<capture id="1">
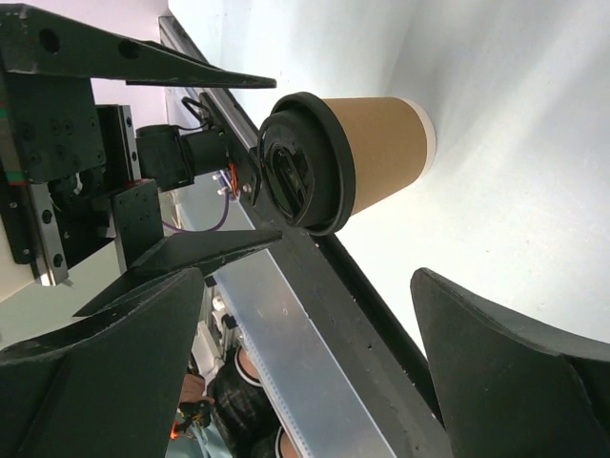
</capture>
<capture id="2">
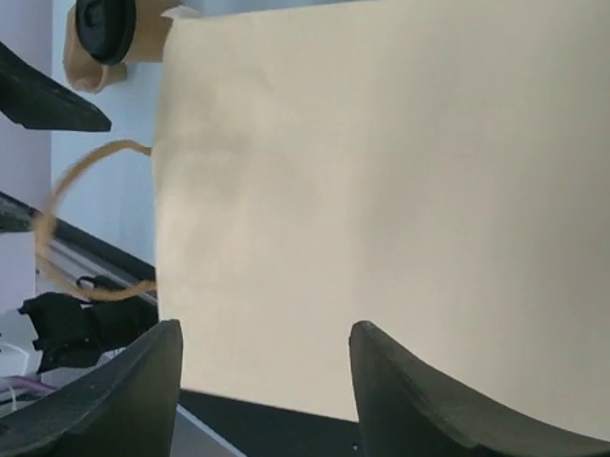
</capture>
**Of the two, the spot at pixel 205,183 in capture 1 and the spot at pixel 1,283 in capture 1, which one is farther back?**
spot at pixel 205,183 in capture 1

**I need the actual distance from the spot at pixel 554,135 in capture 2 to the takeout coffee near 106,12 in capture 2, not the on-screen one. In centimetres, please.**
42.4

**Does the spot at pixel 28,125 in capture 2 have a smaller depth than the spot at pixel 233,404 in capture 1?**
yes

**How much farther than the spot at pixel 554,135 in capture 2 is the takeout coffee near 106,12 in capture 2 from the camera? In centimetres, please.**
26.2

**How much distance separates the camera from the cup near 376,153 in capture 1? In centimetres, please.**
21.5

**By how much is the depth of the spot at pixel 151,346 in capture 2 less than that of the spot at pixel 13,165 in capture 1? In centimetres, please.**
2.6

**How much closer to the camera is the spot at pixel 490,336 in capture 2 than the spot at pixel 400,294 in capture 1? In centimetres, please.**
8.4

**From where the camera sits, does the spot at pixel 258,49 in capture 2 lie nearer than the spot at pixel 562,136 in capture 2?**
no

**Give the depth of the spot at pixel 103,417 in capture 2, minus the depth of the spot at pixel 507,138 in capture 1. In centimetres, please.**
-13.3

